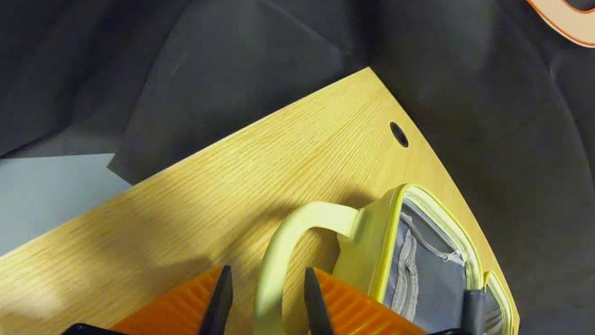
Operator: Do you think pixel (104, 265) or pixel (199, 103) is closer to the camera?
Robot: pixel (104, 265)
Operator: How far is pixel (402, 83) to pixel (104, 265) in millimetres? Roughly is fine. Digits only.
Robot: 640
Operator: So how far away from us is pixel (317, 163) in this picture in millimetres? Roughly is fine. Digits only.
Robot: 293
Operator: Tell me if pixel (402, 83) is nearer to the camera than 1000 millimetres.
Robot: yep
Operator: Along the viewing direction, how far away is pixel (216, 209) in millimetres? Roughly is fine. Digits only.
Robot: 190
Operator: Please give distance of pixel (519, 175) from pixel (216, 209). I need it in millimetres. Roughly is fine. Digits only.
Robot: 671
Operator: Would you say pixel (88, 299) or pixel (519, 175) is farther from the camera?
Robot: pixel (519, 175)
